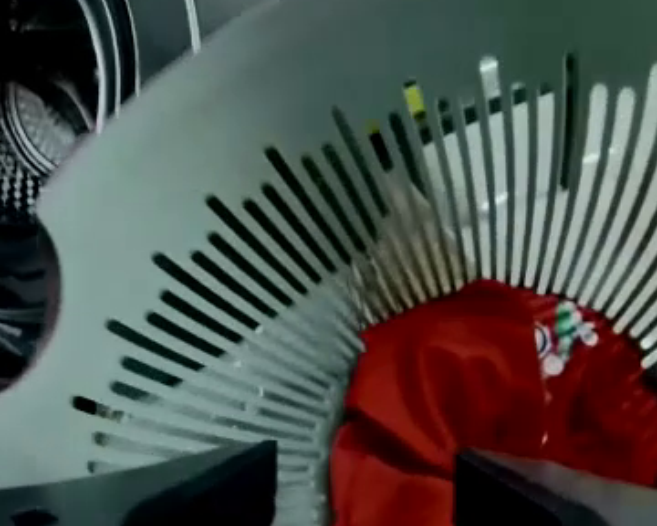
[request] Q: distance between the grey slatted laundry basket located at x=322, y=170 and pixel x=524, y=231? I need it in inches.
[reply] The estimated distance from pixel x=524, y=231 to the grey slatted laundry basket located at x=322, y=170 is 5.5 inches.
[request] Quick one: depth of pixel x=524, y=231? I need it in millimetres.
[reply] Seen from the camera, pixel x=524, y=231 lies at a depth of 163 millimetres.
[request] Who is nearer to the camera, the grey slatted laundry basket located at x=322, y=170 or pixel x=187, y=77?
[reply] Comparing the grey slatted laundry basket located at x=322, y=170 and pixel x=187, y=77, the smaller distance from the camera belongs to pixel x=187, y=77.
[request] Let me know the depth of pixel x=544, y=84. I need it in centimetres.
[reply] Pixel x=544, y=84 is at a depth of 10.3 centimetres.
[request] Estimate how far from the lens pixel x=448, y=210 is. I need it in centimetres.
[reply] Pixel x=448, y=210 is at a depth of 17.7 centimetres.
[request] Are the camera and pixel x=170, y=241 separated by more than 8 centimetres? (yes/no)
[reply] yes
